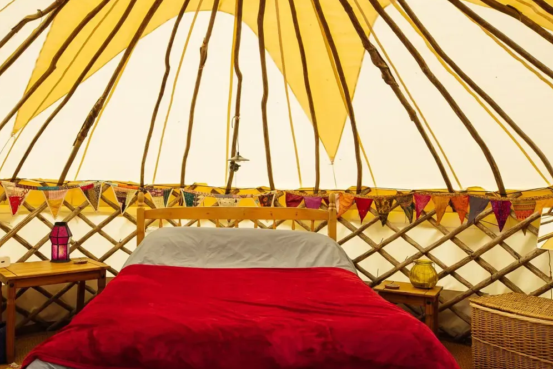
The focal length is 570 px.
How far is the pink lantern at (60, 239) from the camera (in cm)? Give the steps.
Edge pixels: (60, 221), (60, 262)
Real span ≈ 25.6 cm
Span in pixels = 262 - 221 = 41 px
Depth = focal length * real span / span in pixels = 570 * 25.6 / 41 = 355.9 cm
